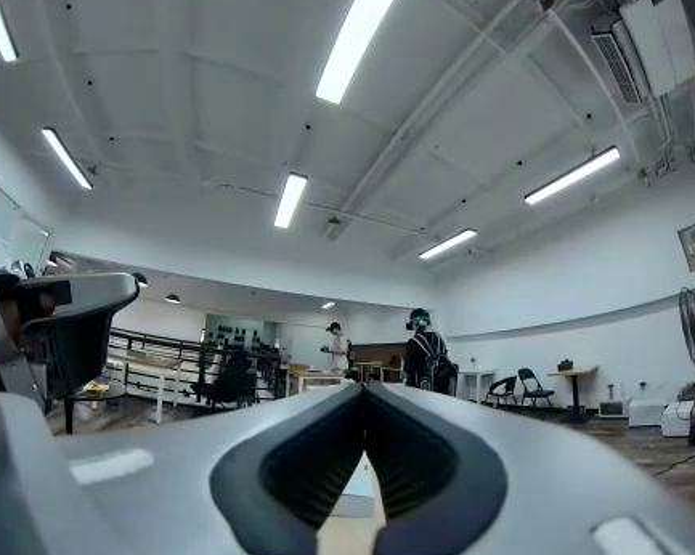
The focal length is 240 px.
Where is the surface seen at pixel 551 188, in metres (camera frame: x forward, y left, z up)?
(2.133, -2.337, 1.004)

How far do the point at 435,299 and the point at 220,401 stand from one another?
5.022 m

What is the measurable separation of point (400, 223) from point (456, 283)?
212.7cm

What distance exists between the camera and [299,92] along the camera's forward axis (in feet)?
7.262

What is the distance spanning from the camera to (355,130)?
265.6cm

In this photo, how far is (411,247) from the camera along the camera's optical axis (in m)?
4.992

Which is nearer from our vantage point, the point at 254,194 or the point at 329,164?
the point at 329,164

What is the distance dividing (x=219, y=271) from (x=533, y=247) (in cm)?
560.1

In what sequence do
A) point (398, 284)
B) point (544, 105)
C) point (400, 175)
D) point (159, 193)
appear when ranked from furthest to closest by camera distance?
point (398, 284), point (159, 193), point (400, 175), point (544, 105)

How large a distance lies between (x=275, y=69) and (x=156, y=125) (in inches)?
78.60

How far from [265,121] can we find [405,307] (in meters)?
4.523

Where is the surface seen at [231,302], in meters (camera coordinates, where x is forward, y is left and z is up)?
(5.610, 2.796, -0.619)

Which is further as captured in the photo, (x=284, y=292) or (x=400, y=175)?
(x=284, y=292)

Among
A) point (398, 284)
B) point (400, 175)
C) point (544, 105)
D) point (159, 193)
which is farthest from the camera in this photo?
point (398, 284)

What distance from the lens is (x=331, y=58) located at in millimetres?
1213

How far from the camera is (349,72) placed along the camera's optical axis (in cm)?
130.7

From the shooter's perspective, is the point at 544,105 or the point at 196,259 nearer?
the point at 544,105

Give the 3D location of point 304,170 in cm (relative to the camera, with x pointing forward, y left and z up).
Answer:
(341.2, 66.6, 159.3)

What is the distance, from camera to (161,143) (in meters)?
2.833

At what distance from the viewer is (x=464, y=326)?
501.1cm

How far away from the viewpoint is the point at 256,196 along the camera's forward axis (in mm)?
4101

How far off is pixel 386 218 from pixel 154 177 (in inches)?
169.31

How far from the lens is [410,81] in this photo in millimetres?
1941
